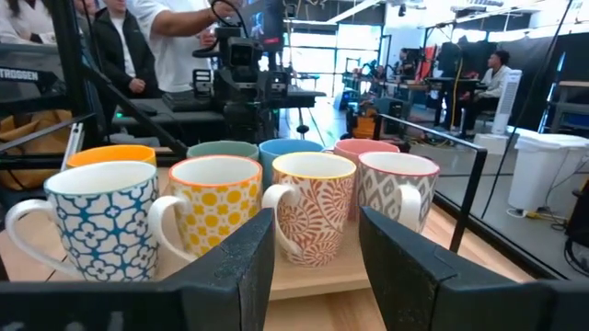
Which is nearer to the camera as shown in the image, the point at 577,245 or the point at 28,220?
the point at 28,220

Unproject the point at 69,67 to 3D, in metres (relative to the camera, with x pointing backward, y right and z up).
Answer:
(-0.635, -0.483, 0.217)

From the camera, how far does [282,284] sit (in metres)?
0.298

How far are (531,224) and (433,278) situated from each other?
3.380 meters

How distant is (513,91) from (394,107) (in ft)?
5.318

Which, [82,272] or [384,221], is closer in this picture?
[384,221]

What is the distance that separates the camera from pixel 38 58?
5.348ft

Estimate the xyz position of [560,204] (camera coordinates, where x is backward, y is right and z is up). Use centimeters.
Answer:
(-284.1, 258.1, -35.4)

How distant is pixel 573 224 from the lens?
7.590 feet

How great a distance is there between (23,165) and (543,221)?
3.643m

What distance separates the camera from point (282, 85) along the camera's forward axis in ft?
2.017

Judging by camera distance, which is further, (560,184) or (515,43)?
(515,43)

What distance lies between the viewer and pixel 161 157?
2.482 feet

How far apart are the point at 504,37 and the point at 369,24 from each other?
214.9cm

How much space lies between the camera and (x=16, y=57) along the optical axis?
5.209 feet

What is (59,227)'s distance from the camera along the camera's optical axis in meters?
0.244

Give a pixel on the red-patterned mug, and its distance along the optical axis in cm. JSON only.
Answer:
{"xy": [313, 207], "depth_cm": 28.9}

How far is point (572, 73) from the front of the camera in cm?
371.1
